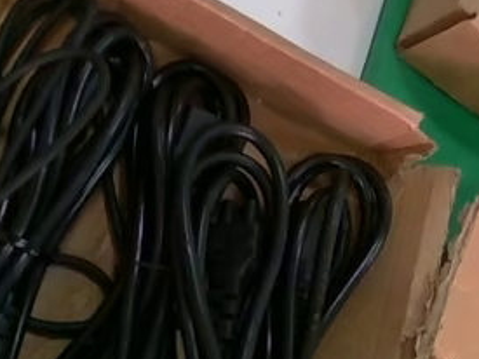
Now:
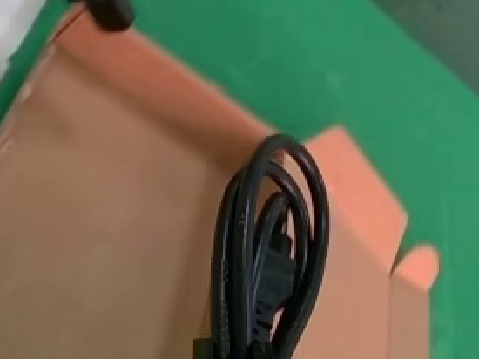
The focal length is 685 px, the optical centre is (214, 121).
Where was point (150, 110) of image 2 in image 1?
out of view
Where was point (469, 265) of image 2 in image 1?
out of view
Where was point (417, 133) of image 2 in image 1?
out of view
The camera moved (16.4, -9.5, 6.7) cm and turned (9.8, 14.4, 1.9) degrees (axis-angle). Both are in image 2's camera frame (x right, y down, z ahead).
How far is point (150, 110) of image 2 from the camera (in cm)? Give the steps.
In image 1: out of view, so can't triangulate
Depth ≈ 49.9 cm
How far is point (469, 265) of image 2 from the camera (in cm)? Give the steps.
In image 1: out of view, so can't triangulate
Depth ≈ 65.8 cm
